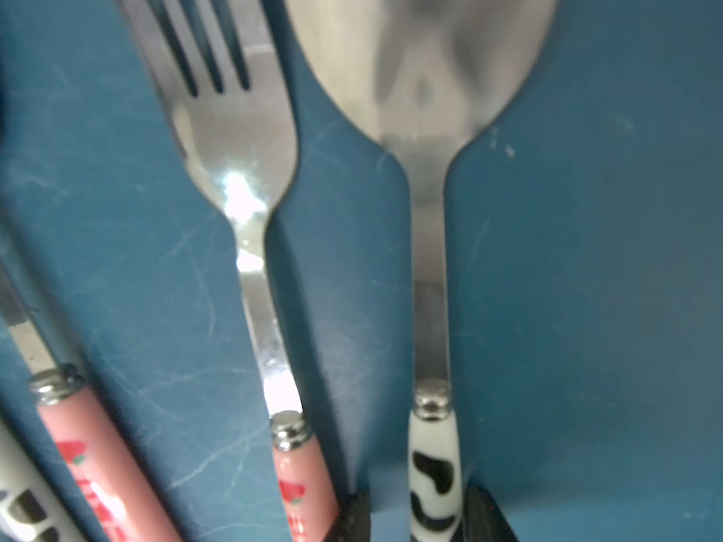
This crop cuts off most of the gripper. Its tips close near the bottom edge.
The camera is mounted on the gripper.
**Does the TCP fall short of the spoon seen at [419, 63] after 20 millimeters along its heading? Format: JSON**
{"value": false}

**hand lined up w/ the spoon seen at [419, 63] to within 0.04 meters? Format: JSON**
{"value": false}

